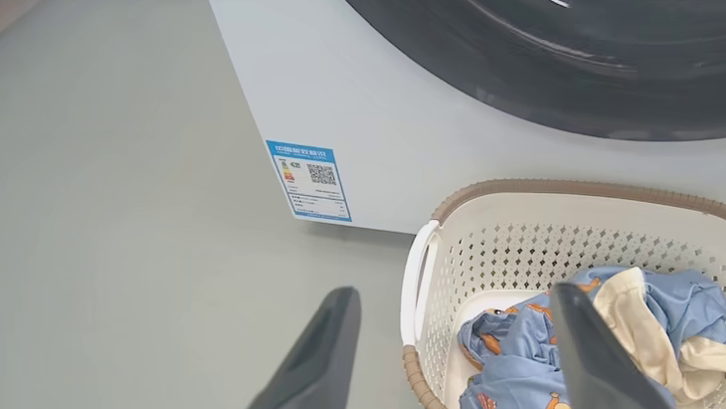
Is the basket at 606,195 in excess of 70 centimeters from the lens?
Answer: no
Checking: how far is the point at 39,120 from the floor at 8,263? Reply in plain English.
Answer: Estimated: 23.8 centimeters.
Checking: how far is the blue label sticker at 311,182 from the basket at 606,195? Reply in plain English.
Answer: Estimated: 25.3 centimeters.
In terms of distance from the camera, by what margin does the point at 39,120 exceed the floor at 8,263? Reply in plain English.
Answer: 15.5 centimeters, approximately.
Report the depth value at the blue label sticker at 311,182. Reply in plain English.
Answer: Looks like 45.5 centimeters.
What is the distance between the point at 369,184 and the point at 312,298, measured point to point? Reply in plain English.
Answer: Somewhere around 12.7 centimeters.
